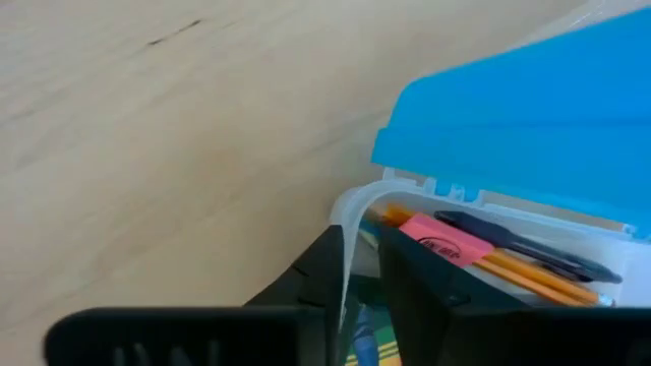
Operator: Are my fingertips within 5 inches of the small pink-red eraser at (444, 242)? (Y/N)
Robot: Y.
